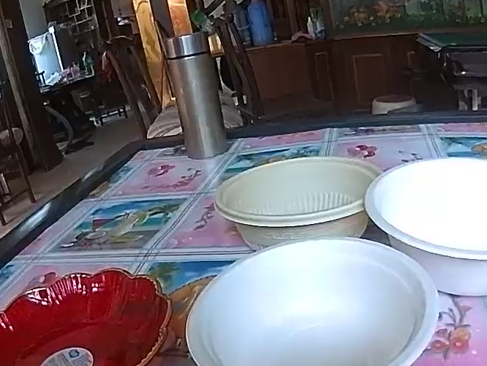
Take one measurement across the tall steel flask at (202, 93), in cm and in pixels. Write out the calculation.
Actual size ≈ 6.4 cm
Edge pixels: (176, 100), (219, 90)
Size in pixels = √((219 − 176)² + (100 − 90)²) = 44 px
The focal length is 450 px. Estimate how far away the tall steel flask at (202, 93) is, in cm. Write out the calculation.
Depth = focal length × actual size ÷ size in pixels = 450 × 6.4 ÷ 44 = 65.5 cm
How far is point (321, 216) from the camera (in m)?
0.305
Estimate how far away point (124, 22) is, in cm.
511.2
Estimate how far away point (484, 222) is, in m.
0.305
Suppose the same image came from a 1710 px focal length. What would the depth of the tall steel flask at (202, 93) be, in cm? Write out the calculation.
Depth = focal length × actual size ÷ size in pixels = 1710 × 6.4 ÷ 44 = 248.7 cm
